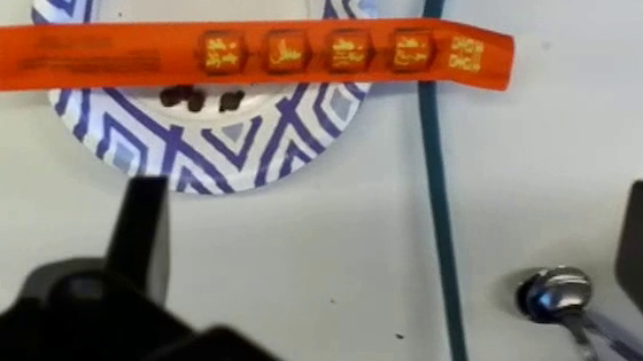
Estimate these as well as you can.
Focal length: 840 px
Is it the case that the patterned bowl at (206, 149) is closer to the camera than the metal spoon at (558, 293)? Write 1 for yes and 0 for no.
1

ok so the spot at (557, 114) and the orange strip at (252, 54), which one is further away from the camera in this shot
the spot at (557, 114)

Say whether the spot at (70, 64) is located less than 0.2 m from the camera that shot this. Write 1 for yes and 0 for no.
0

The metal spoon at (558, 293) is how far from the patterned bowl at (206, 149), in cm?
20.6 cm

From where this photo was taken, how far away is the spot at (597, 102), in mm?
433 mm

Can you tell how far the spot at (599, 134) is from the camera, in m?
0.442 m

